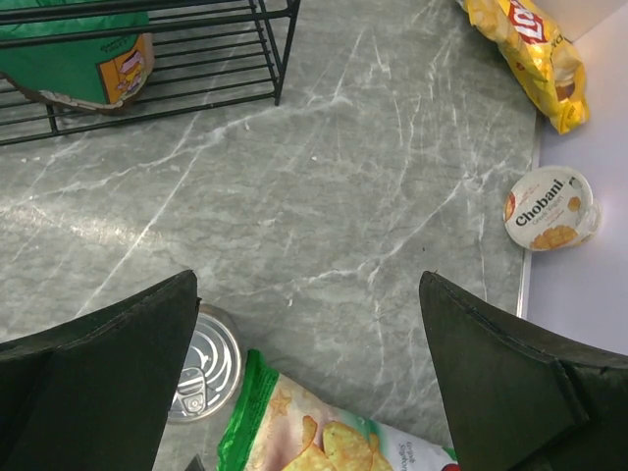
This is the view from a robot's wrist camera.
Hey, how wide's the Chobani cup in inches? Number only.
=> 3.6
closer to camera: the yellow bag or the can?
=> can
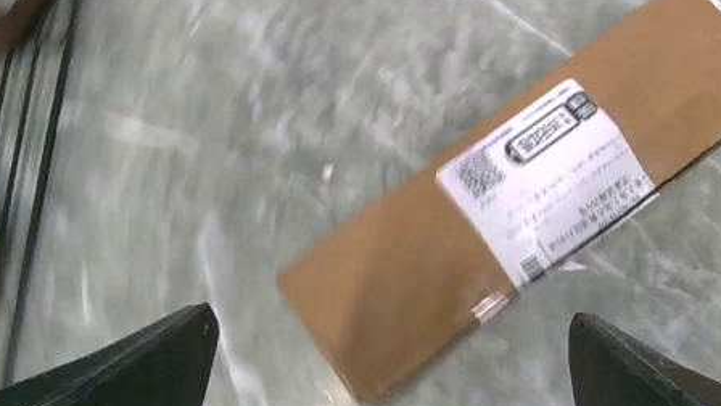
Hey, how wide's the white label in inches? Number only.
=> 3.0
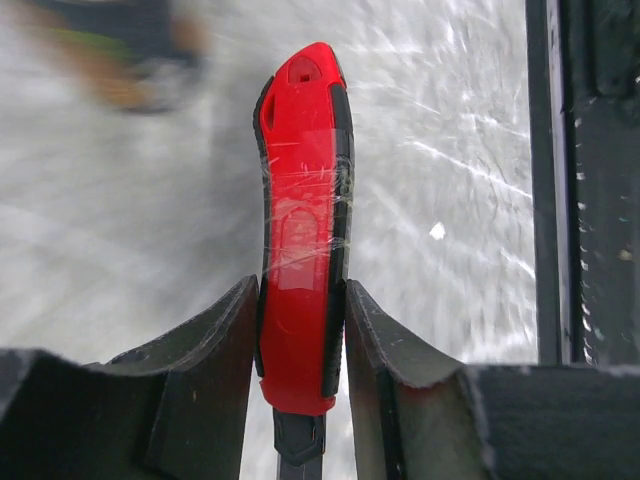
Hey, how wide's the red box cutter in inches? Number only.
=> 1.2
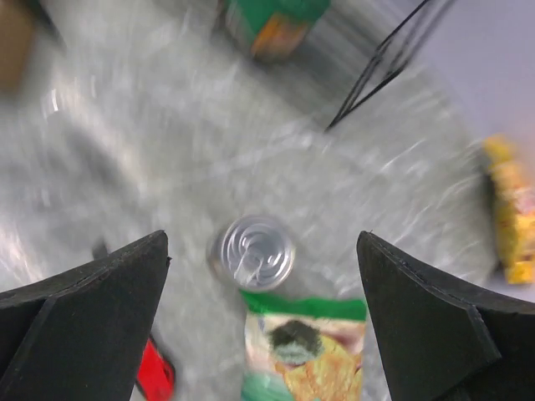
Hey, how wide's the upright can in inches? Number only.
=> 2.8
